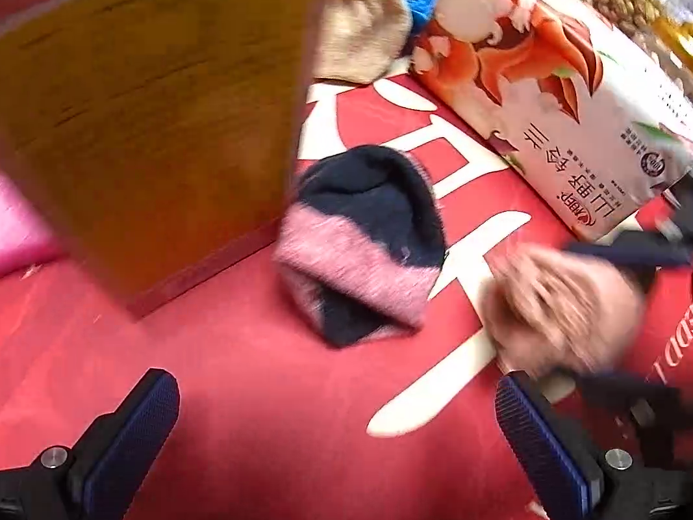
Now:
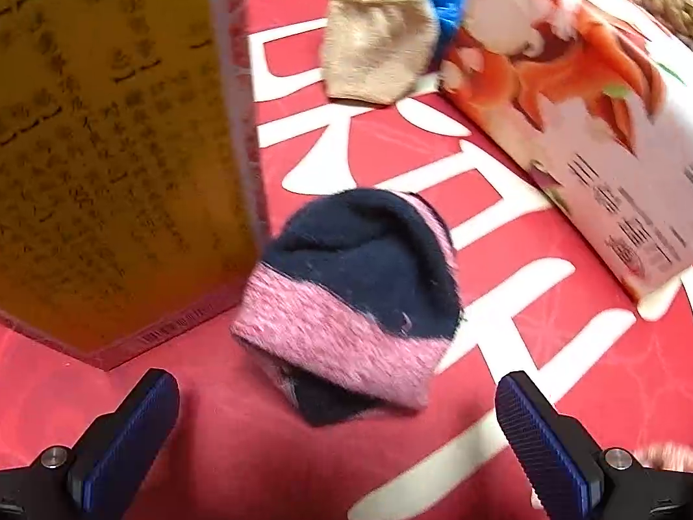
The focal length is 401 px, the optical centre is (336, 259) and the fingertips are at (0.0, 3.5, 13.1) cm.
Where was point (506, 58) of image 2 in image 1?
[471, 45]
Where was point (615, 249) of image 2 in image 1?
[565, 201]
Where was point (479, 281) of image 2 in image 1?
[454, 228]
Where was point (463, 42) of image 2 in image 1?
[434, 32]
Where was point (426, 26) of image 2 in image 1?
[400, 17]
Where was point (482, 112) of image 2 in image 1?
[447, 90]
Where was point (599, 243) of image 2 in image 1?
[551, 197]
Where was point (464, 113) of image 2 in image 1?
[431, 91]
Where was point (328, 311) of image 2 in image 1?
[352, 239]
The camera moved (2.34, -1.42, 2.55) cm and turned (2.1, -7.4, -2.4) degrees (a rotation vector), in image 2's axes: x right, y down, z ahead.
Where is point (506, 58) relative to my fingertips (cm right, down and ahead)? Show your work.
Same point in image 1: (471, 45)
Lens distortion: noticeable, but triangulation still works here
Corrected for the turn = (471, 45) rotated by (-2.1, 7.4, 2.4) degrees = (537, 59)
Disparity in x = 537 − 506 = 31 px
Pixels from centre = 537 − 336 = 201 px
Depth = (focal length × move right − pixels from centre × move ahead) / disparity = (401 × 2.34 − 201 × 2.55) / 31 = (938.34 − 512.55) / 31 = 425.79 / 31 = 13.7 cm
Right of the camera ≈ 6.9 cm
Down from the camera ≈ -8.2 cm
Offset = (right, down, depth) − fingertips = (6.9, -8.2, 13.7) − (0.0, 3.5, 13.1) = (6.9, -11.7, 0.6) cm
Between the fingers? no
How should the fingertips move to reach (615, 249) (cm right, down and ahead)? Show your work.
Same point in image 1: (565, 201)
Lens distortion: too large to triangulate
Depth ≈ 14.8 cm
Right of the camera ≈ 12.5 cm
Down from the camera ≈ -0.5 cm
Offset = (right, down, depth) − fingertips = (12.5, -0.5, 14.8) − (0.0, 3.5, 13.1) = (12.5, -4.0, 1.7) cm
Between the fingers? no
